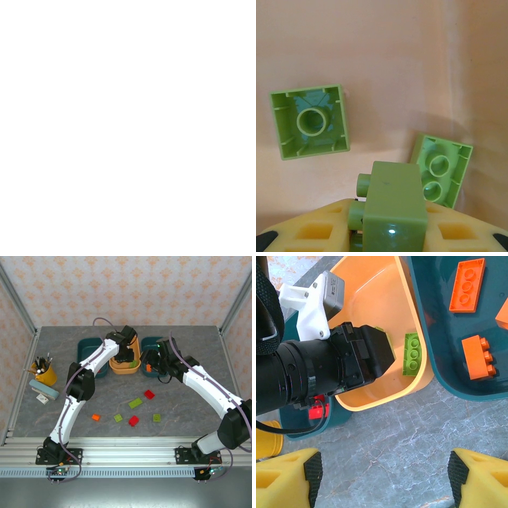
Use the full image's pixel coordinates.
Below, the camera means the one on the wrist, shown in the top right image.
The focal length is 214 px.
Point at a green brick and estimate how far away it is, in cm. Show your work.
Location: (392, 209)
Opposite edges: (349, 210), (426, 210)
Span in the image = 426 - 349 = 77 px
True span ~ 2.4 cm
Distance from the camera = focal length * true span / span in the image = 214 * 2.4 / 77 = 6.7 cm
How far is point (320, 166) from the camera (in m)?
0.123
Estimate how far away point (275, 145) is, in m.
0.117
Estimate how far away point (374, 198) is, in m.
0.067
